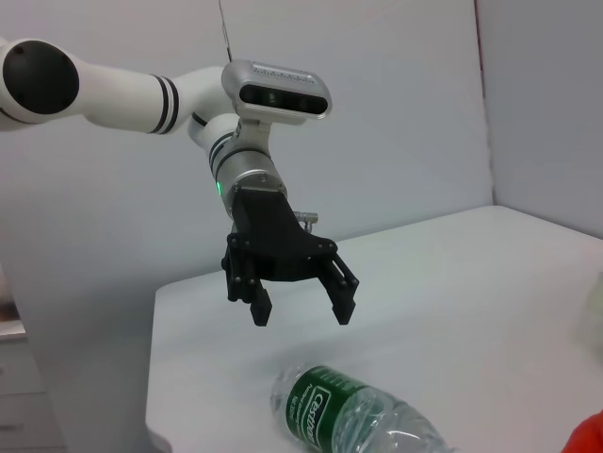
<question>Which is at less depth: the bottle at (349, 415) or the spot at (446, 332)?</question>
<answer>It looks like the bottle at (349, 415) is nearer.</answer>
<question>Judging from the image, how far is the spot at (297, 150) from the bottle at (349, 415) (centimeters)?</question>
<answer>Straight line: 57.7 cm.</answer>
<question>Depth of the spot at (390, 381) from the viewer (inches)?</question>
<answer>The spot at (390, 381) sits about 20.5 in away.</answer>
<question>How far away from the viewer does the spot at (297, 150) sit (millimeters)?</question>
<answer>About 909 mm from the camera.</answer>
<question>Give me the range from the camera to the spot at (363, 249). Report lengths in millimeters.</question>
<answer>Around 893 mm.</answer>
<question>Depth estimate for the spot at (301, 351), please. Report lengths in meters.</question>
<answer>0.608 m from the camera.</answer>
